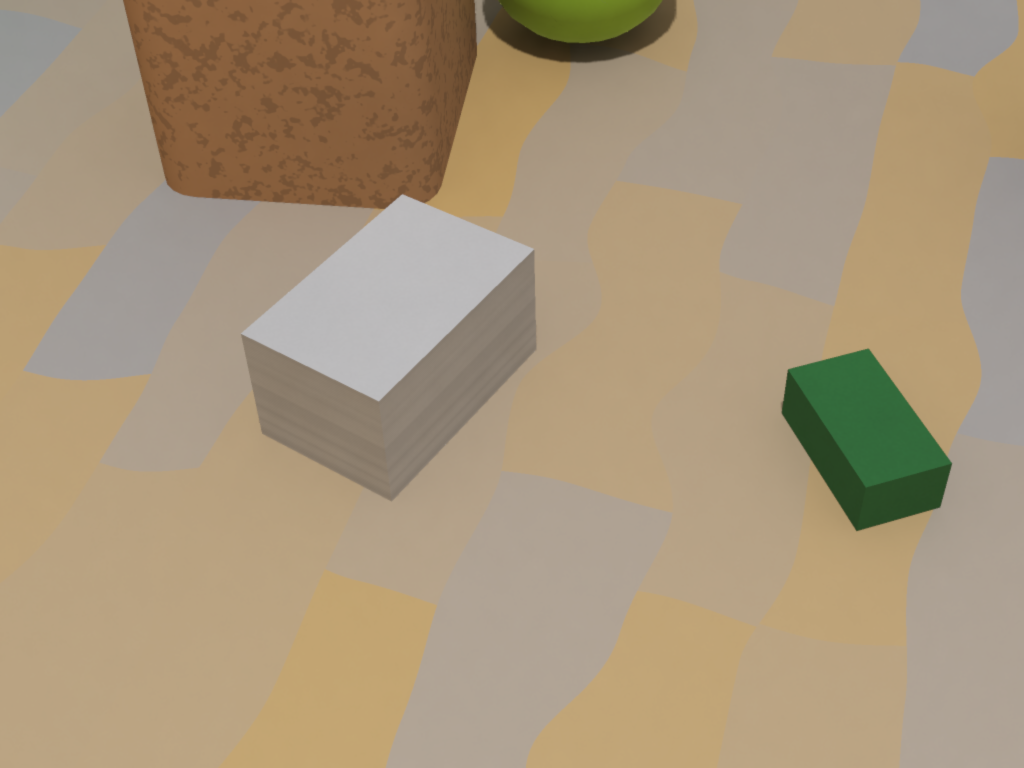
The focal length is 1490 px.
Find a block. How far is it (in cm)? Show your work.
Pixel: (865, 439)
Endpoints: (817, 361), (915, 514)
Apparent span = √((915 − 817)² + (514 − 361)²) = 182 px
Real span ≈ 4.1 cm
Depth = focal length × real span / apparent span = 1490 × 4.1 / 182 = 33.6 cm
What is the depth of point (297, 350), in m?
0.327
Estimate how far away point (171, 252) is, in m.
0.403
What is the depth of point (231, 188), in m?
0.415
